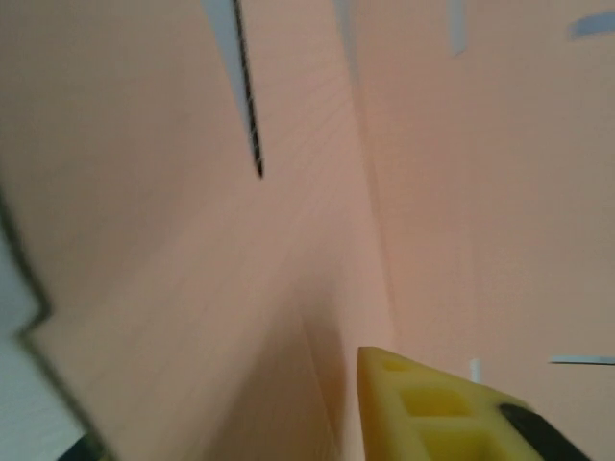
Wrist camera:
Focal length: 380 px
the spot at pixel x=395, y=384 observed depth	7.1 cm.
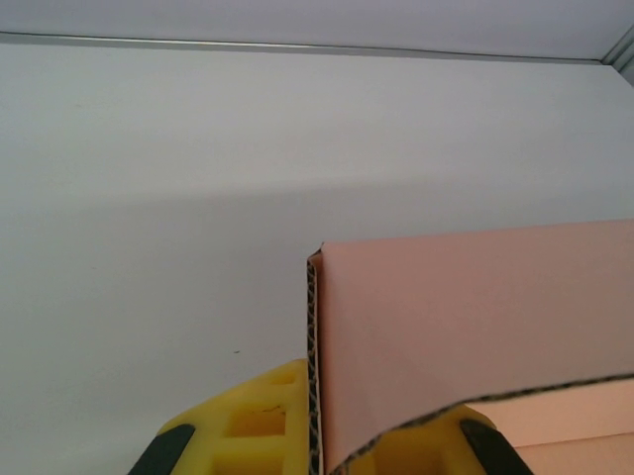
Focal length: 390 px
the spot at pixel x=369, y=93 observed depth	46.1 cm.
